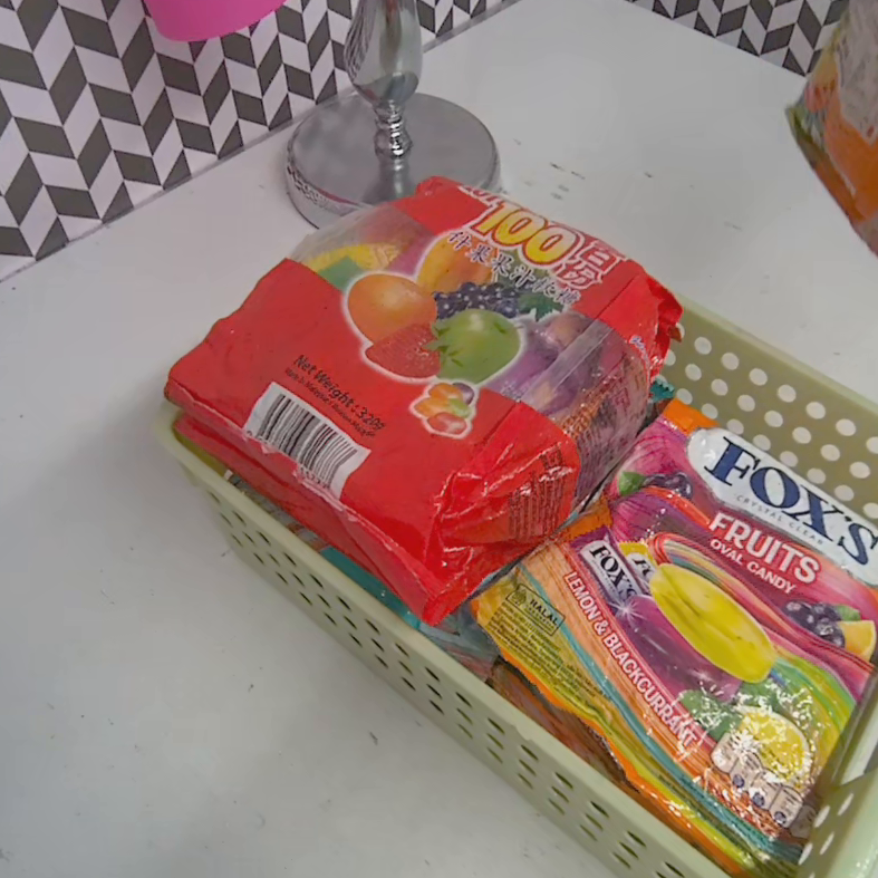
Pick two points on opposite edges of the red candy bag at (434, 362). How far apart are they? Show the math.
Actual size ≈ 16.0 cm
Edges: (309, 528), (543, 219)
Size in the image = √((543 - 309)² + (528 - 219)²) = 388 px
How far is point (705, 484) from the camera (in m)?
0.324
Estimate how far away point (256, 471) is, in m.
0.287
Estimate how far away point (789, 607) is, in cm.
29.4
